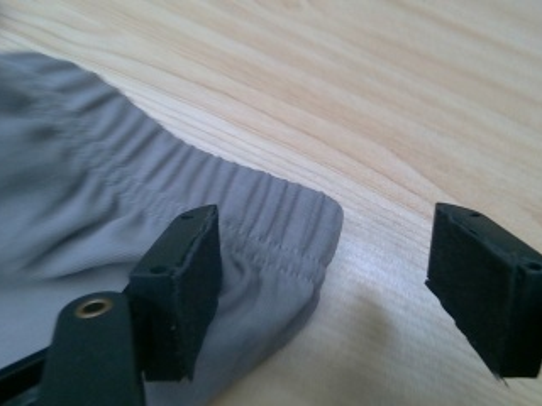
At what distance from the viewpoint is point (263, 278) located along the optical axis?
101mm

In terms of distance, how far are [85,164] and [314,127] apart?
8.7 cm

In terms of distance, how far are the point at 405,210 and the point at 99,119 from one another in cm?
11.7

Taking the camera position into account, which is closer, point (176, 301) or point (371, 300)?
point (176, 301)

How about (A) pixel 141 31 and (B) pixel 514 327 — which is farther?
(A) pixel 141 31

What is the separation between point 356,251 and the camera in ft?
0.43

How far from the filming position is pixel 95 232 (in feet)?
0.35

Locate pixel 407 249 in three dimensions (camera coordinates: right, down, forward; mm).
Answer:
(50, 17, 133)

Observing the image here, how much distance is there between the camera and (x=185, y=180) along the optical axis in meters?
0.12

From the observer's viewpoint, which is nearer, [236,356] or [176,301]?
[176,301]

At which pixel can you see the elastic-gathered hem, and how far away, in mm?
(275, 227), 111 mm

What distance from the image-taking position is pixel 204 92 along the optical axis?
0.16 metres

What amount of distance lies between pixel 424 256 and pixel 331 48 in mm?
110

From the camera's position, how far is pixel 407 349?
11.6 centimetres

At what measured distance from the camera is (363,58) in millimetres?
178

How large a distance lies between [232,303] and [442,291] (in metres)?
0.05

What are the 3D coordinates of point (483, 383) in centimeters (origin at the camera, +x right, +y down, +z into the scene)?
(6.9, 5.8, 11.3)

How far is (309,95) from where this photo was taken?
0.535 ft
